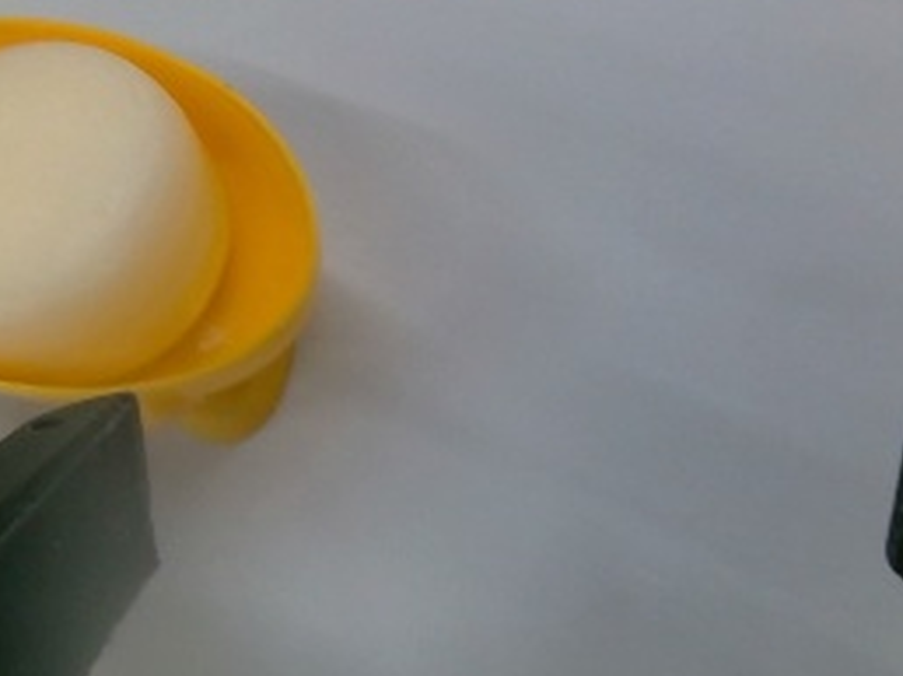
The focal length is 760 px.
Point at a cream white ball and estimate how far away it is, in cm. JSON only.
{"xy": [33, 201], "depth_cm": 13.6}
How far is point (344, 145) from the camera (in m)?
0.210
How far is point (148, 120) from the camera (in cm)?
14.3
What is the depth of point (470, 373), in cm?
18.4
